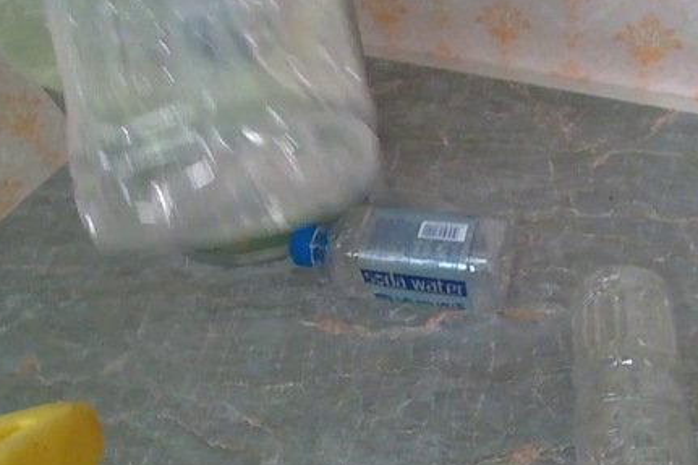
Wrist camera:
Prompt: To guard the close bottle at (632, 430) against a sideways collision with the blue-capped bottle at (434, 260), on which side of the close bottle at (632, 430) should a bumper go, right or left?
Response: Left

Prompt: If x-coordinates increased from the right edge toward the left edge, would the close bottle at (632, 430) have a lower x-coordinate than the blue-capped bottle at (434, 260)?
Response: Yes

